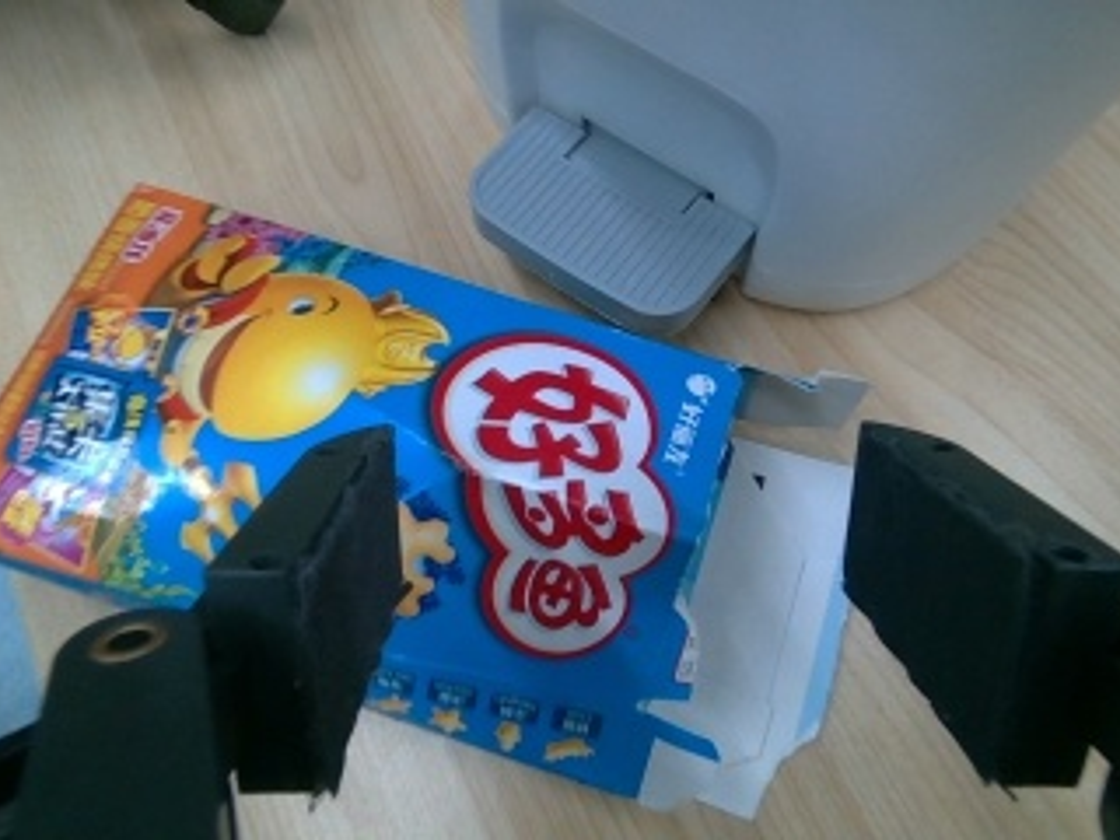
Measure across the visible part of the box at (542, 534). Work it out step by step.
Actual size ≈ 19.4 cm
Edge pixels: (9, 387), (843, 617)
Size in pixels = √((843 - 9)² + (617 - 387)²) = 865 px
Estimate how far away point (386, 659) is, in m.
0.15
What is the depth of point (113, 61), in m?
0.25
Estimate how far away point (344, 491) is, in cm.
8.2
